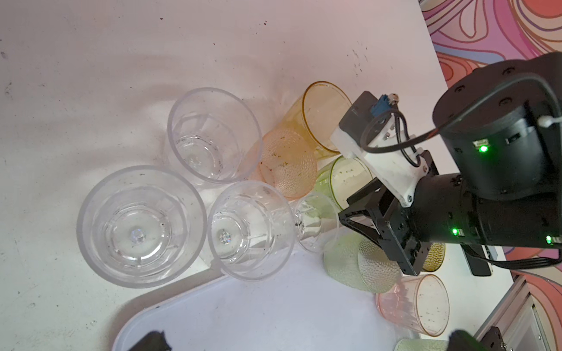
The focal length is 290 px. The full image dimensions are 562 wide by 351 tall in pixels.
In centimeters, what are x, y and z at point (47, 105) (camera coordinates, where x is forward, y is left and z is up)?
(28.7, 21.1, 5.9)

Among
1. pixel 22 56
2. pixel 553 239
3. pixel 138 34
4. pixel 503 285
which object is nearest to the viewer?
pixel 553 239

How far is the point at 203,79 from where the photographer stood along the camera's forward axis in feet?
1.212

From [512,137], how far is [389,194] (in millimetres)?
126

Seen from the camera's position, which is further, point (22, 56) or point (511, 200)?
point (22, 56)

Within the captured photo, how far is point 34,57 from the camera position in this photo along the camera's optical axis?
0.957 feet

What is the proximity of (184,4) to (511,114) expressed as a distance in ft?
1.241

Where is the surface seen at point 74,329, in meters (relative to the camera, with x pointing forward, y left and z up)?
(0.256, 0.172, -0.122)

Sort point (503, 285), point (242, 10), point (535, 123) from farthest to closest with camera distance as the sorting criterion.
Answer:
point (503, 285) > point (242, 10) > point (535, 123)

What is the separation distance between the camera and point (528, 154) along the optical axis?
148 mm

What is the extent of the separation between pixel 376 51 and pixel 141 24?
414mm

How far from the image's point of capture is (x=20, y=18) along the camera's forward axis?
29.4 cm

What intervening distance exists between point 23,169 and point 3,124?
0.038m

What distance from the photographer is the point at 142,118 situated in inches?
12.74

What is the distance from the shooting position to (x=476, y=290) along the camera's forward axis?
55.0 centimetres

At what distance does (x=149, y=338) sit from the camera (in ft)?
0.302

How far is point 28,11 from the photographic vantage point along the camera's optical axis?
0.298 metres

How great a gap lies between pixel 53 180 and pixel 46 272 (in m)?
0.074

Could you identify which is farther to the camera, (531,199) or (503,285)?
(503,285)

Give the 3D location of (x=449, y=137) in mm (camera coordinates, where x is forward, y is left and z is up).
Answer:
(166, -101, 21)

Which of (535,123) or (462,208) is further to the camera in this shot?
(462,208)

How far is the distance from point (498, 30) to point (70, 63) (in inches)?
31.35

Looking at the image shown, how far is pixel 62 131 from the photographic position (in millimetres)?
288
